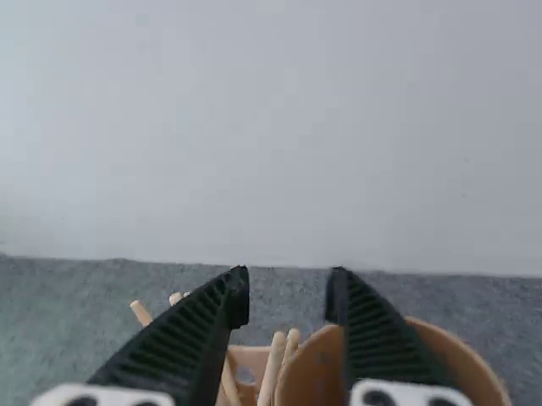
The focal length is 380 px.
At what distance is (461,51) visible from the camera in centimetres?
29.9

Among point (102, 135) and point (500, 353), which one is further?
point (102, 135)

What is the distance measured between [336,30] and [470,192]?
195mm

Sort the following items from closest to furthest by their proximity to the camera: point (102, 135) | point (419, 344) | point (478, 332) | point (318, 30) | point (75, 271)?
point (419, 344), point (318, 30), point (478, 332), point (102, 135), point (75, 271)

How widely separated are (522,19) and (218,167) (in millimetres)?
288

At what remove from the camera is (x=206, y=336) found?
9.2 centimetres

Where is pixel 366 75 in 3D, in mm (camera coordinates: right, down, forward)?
(73, -108, 322)

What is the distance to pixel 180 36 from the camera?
0.332 m

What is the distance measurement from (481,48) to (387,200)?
0.154 m

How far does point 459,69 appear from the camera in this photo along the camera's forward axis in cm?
30.7

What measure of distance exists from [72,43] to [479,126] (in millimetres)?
370

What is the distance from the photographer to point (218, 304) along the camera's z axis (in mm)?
107

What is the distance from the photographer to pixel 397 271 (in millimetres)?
431

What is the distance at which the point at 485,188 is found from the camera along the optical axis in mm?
359

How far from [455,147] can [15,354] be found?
477mm

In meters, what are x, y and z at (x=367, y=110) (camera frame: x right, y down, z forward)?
(0.078, -0.083, 0.338)

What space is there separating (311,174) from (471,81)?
159 millimetres

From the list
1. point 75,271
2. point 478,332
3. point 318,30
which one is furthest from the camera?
point 75,271

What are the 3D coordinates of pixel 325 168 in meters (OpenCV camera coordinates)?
(0.046, -0.035, 0.377)

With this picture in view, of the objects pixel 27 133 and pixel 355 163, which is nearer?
pixel 355 163

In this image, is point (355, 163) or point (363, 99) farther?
point (355, 163)

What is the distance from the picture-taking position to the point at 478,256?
0.402 meters

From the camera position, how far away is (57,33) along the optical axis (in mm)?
347
